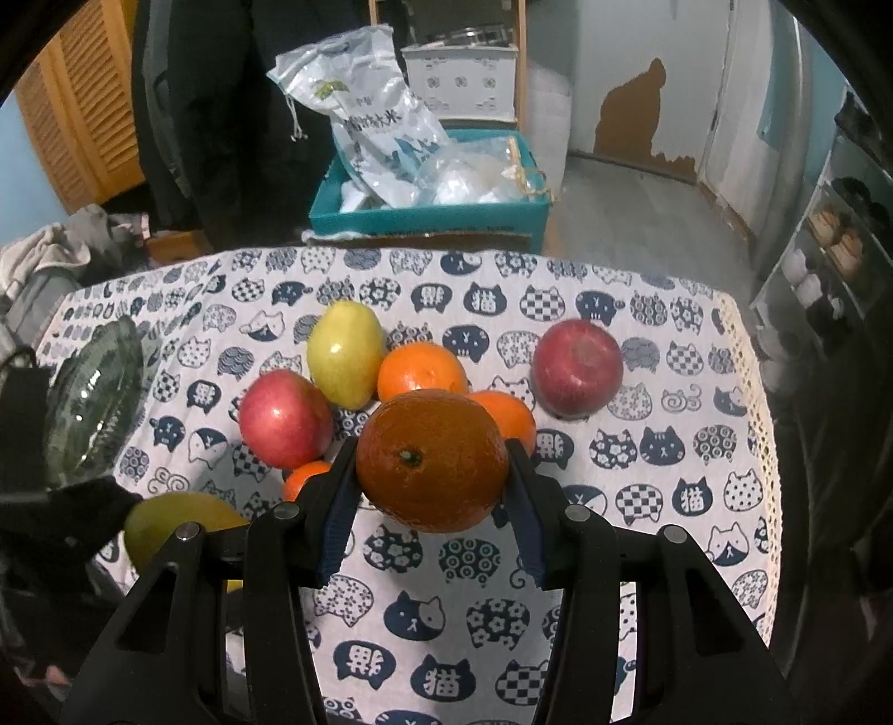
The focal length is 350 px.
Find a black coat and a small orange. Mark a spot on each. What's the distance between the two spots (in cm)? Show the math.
Black coat: pixel (252, 179), depth ≈ 55.8 cm
Small orange: pixel (417, 366), depth ≈ 23.6 cm
Offset across the image ≈ 51.0 cm
Depth offset = 55.8 - 23.6 = 32.2 cm
Distance = sqrt(offset across the image^2 + depth offset^2) = sqrt(51.0^2 + 32.2^2) = 60.3 cm
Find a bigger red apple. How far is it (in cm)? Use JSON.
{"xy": [286, 424], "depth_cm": 20.4}
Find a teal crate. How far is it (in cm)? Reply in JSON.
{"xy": [522, 217], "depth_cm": 44.5}
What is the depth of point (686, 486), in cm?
20.3
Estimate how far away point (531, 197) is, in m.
0.433
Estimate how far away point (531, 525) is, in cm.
7.6
